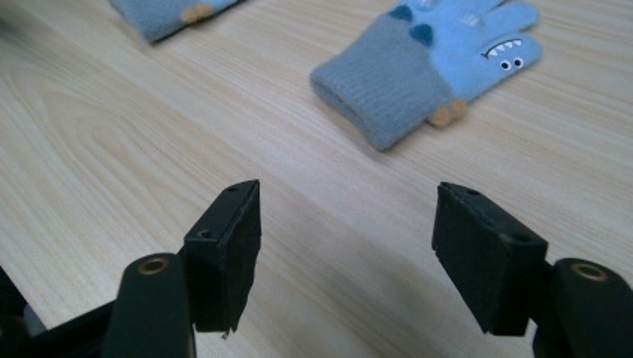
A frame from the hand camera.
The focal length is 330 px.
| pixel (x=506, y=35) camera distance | 169 millimeters |
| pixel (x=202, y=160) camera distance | 161 millimeters |
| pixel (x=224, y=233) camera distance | 68 millimeters |
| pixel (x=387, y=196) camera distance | 140 millimeters |
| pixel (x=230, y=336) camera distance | 121 millimeters |
